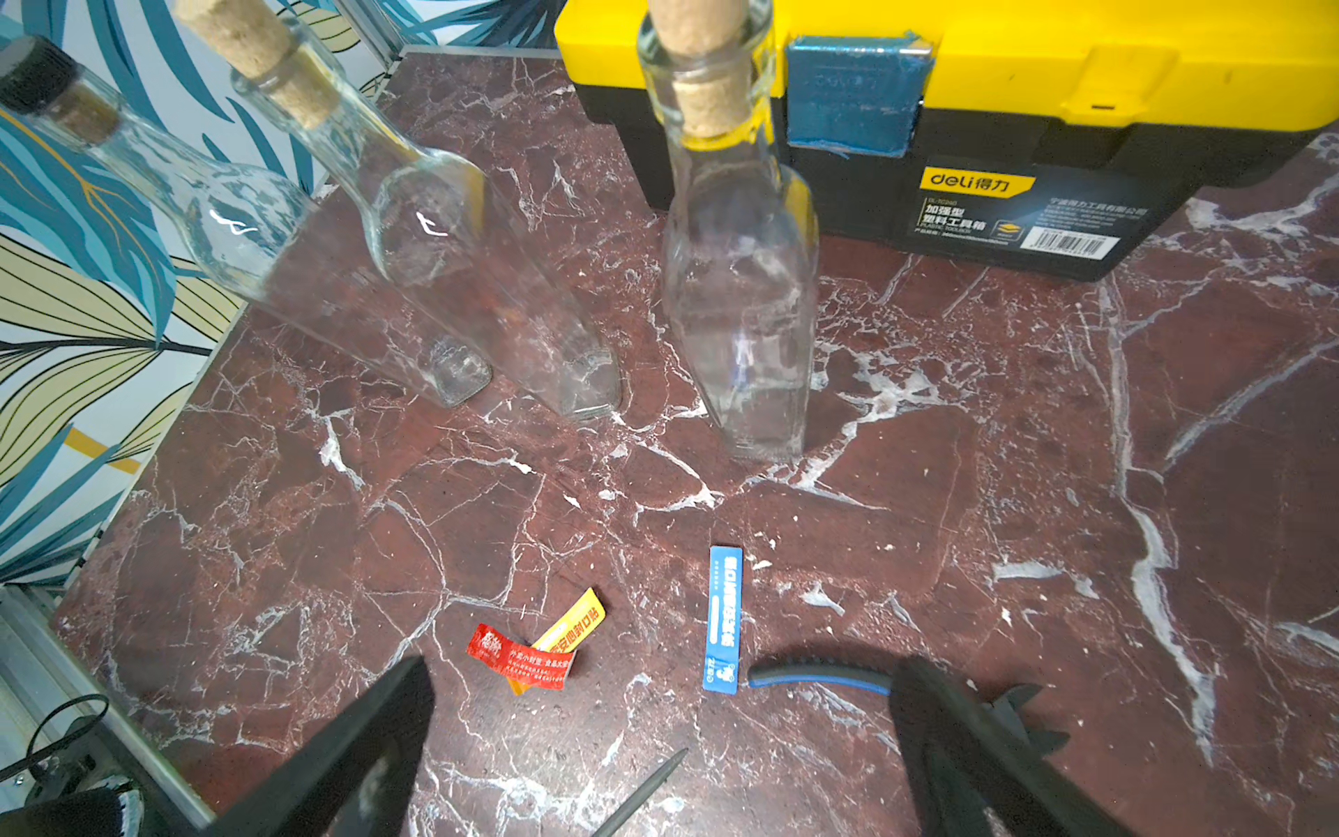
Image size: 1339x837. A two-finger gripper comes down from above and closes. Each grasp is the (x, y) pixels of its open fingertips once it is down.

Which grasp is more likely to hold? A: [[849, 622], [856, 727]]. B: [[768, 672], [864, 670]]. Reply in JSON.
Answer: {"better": "A", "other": "too_narrow"}

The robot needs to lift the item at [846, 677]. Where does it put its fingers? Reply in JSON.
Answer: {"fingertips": [[808, 636], [815, 700]]}

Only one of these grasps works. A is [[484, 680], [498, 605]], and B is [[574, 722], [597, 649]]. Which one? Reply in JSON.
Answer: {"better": "A", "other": "misses"}

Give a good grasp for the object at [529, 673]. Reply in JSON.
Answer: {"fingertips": [[476, 665], [587, 668]]}

